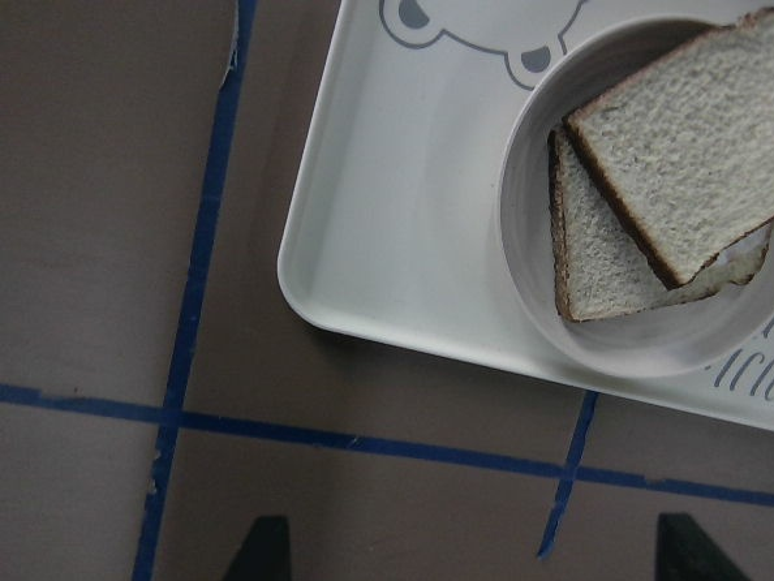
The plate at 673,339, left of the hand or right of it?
right
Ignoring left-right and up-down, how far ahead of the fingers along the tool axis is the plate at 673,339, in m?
0.222 m
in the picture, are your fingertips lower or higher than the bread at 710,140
lower
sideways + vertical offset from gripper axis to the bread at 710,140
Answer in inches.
right 5.2 in, then up 5.1 in
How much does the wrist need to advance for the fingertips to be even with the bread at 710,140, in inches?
6.3 in
